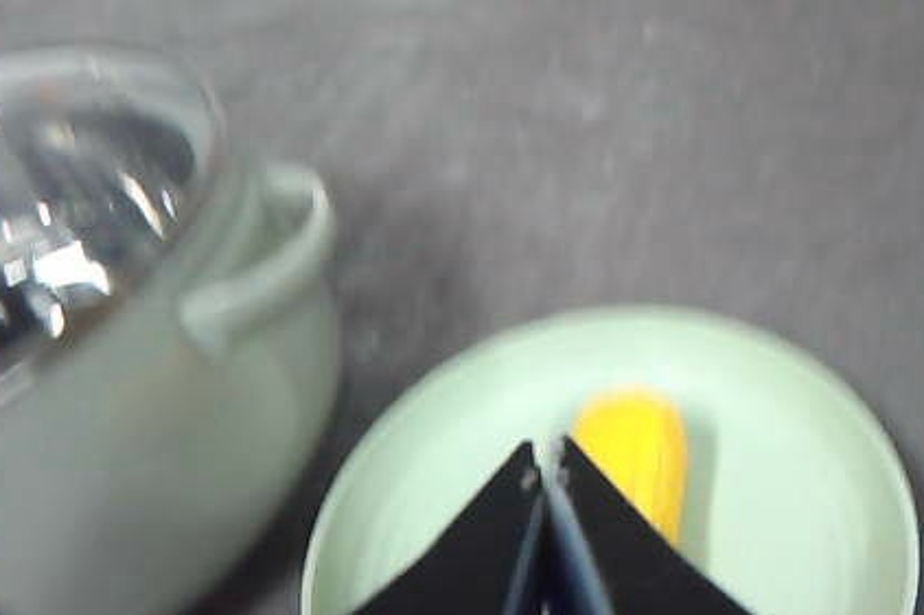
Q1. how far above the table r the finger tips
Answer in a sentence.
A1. The tips are 7.9 inches up.

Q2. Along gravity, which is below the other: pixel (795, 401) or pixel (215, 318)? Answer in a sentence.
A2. It's pixel (795, 401).

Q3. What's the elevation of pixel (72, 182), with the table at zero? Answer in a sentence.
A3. It's 4.0 inches up.

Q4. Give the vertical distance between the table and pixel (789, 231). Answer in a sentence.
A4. Its height is 0.0 inches.

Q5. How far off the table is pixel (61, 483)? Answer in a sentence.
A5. It's 4.1 inches up.

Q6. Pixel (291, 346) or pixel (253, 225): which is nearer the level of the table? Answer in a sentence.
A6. Pixel (291, 346) is lower.

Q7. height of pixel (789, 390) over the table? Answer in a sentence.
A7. Its height is 0.7 inches.

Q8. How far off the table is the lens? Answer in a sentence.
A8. It's 12.0 inches up.

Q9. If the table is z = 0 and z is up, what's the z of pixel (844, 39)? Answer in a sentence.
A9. It's 0.0 inches up.

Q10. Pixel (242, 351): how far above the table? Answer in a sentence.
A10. It's 3.7 inches up.

